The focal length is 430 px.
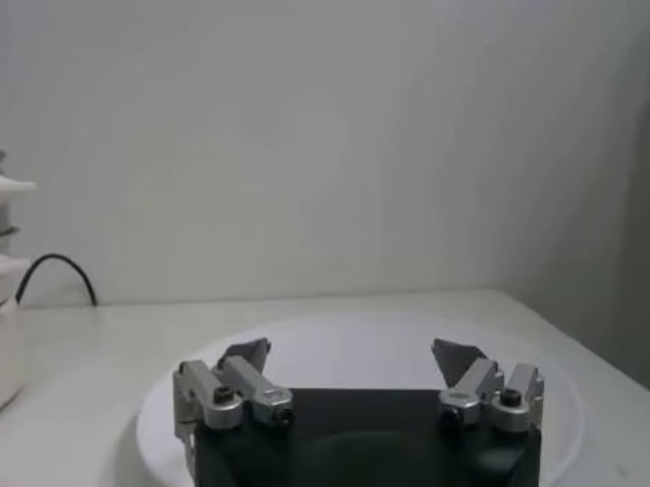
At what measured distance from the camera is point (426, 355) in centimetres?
42.6

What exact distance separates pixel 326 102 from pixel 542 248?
395 millimetres

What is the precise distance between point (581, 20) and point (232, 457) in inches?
28.40

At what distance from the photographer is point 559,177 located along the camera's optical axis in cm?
64.1

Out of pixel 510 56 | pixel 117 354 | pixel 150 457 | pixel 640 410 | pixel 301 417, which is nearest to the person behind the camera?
pixel 301 417

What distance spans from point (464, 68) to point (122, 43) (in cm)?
48.7

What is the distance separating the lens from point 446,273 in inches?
26.30

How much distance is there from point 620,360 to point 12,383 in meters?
0.819

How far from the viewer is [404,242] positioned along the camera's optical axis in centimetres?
66.0

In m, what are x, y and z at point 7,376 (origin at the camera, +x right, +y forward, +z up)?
(-0.269, 0.367, -0.112)

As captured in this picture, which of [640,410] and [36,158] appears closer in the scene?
[640,410]

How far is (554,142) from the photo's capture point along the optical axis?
632 millimetres

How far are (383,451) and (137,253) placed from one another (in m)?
0.626

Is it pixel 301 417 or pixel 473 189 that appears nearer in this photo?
pixel 301 417

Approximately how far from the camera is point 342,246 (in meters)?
0.662

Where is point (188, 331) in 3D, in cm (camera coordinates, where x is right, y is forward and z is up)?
(-17.0, 54.2, -11.0)

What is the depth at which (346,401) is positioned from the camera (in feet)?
0.509

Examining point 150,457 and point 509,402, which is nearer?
point 509,402

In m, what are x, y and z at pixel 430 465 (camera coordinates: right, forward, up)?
(0.030, 0.120, -0.062)

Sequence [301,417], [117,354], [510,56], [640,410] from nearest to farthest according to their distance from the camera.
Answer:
[301,417], [640,410], [117,354], [510,56]

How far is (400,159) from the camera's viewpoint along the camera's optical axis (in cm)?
63.8

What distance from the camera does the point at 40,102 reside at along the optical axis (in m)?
0.638

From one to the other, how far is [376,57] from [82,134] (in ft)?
1.460
